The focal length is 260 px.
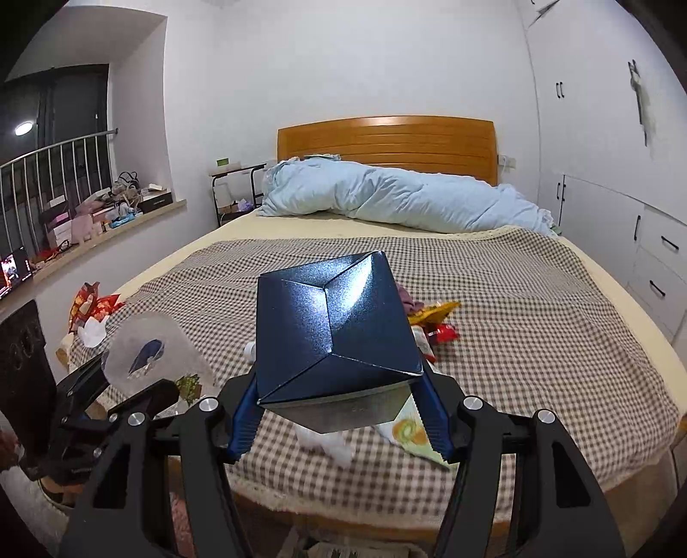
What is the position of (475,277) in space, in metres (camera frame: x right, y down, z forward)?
(0.335, -0.017, 0.602)

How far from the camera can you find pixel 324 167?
1310 millimetres

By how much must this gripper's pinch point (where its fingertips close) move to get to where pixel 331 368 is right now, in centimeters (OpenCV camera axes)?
(-0.5, -0.7, -4.1)

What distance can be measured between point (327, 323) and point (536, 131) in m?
2.448

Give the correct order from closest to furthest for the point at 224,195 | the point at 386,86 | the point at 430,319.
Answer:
the point at 430,319 → the point at 386,86 → the point at 224,195

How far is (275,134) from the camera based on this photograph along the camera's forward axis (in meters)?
2.009

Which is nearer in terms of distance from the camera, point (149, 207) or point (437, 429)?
point (437, 429)

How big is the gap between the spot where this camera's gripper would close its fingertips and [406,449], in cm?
20.8

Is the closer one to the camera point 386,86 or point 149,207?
point 149,207

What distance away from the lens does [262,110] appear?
6.299 ft

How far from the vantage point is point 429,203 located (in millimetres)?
926

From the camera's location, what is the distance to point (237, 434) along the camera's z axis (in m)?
0.065

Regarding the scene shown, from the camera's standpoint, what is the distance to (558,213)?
54.46 inches

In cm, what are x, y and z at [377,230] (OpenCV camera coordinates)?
(13.9, -21.2, 102.1)

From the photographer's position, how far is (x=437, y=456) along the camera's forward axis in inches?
9.17

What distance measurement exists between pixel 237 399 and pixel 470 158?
84.50 inches

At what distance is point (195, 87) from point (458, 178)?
2118 millimetres

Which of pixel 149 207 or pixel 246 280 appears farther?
pixel 149 207

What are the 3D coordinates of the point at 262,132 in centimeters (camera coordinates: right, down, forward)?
(-70.8, -136.1, 201.2)

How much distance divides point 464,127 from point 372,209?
4.304 feet

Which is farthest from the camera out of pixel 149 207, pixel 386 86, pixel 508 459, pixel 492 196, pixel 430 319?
pixel 386 86

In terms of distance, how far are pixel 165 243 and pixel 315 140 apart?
1.419m

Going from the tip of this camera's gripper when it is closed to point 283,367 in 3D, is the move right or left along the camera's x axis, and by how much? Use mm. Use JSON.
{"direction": "left", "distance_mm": 22}

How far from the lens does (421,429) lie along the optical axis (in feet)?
0.871

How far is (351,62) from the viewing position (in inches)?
62.49

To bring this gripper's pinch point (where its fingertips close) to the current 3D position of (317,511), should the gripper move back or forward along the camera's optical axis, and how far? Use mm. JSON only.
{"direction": "forward", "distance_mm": 93}

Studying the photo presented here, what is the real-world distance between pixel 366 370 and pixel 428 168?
6.737 feet
